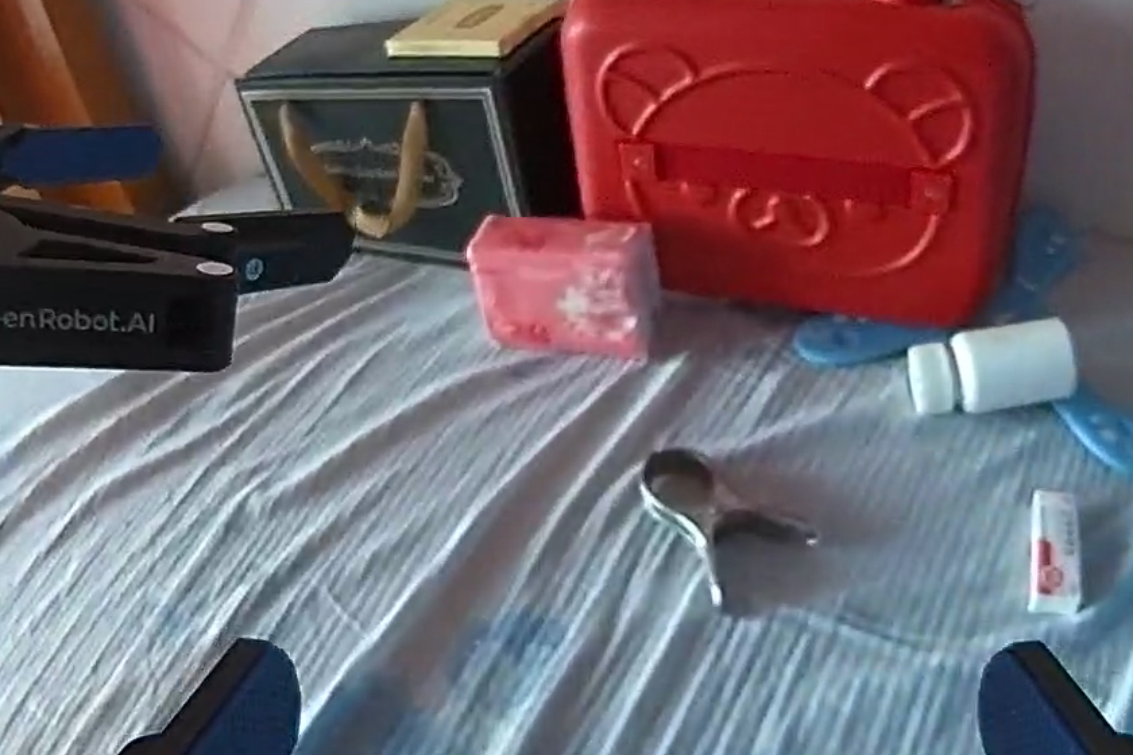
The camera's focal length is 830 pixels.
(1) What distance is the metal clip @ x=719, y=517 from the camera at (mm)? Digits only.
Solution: 457
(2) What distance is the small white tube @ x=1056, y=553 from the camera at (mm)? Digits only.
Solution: 410
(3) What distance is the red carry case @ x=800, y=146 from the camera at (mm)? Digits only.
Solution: 481
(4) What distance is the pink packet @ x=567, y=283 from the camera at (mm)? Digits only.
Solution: 535
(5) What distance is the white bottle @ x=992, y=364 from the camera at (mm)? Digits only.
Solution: 474
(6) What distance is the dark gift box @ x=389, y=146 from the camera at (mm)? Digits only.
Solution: 613
